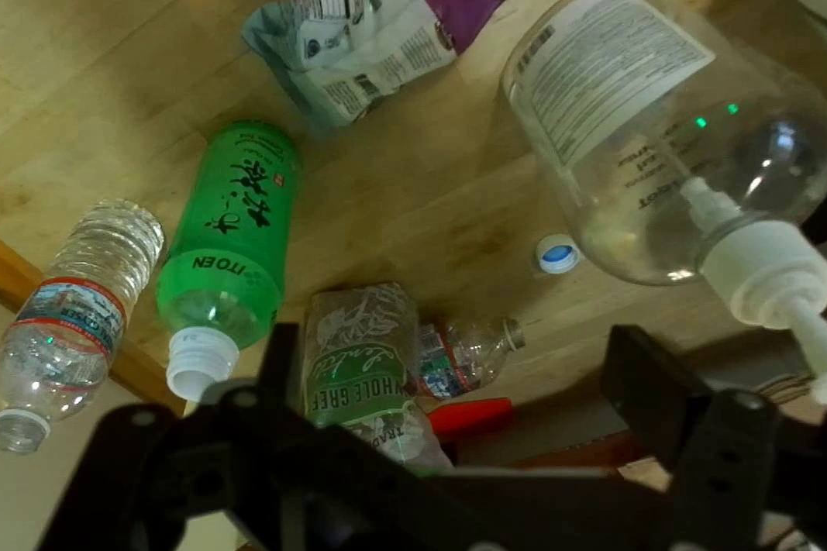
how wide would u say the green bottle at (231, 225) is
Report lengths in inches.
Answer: 2.4 inches, roughly.
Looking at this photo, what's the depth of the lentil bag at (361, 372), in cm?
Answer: 39.2 centimeters or so.
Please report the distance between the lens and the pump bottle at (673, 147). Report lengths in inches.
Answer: Approximately 8.2 inches.
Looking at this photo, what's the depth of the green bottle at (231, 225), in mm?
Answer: Maybe 291 millimeters.
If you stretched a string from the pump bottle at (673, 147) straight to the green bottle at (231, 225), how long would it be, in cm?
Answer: Roughly 19.7 centimeters in a straight line.
